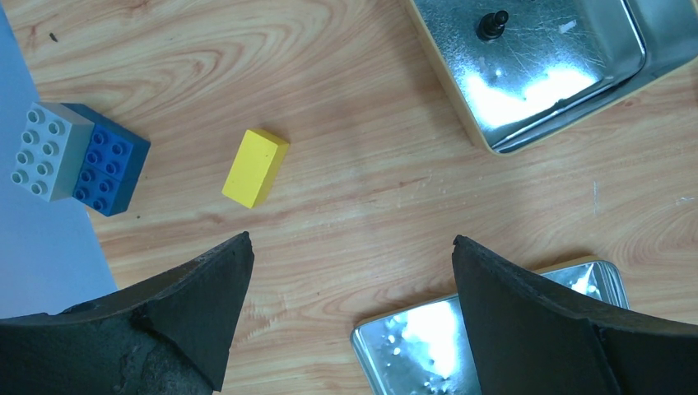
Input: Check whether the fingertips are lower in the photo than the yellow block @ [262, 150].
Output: Yes.
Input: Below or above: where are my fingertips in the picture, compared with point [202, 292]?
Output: In the picture, the fingertips are above point [202, 292].
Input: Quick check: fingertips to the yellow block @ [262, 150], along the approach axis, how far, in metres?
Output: Around 0.096 metres forward.
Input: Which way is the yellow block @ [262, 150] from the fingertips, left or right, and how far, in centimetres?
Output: Looks like 6.1 centimetres to the left.
